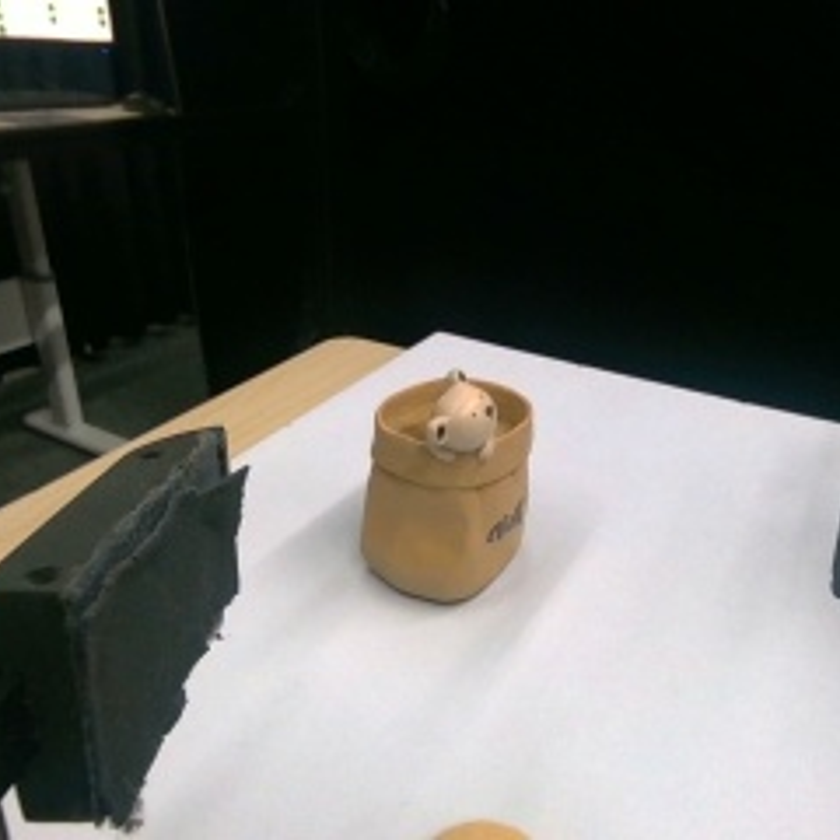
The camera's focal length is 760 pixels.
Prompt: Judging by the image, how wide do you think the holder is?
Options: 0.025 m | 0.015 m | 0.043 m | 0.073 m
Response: 0.073 m

